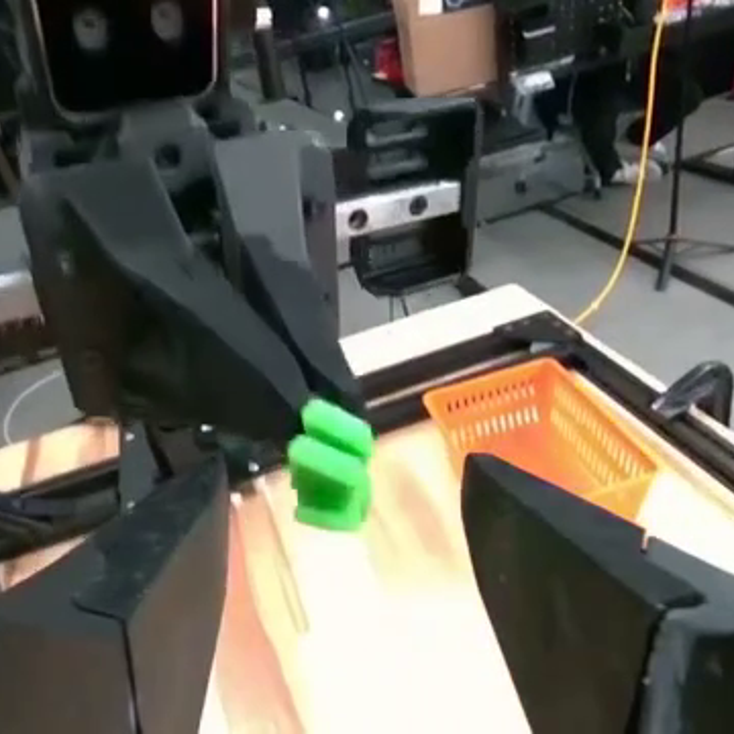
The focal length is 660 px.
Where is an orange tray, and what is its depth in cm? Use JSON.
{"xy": [518, 414], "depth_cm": 55.2}
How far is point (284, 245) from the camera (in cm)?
13.6
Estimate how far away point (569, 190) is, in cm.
313.5
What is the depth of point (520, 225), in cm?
296.7
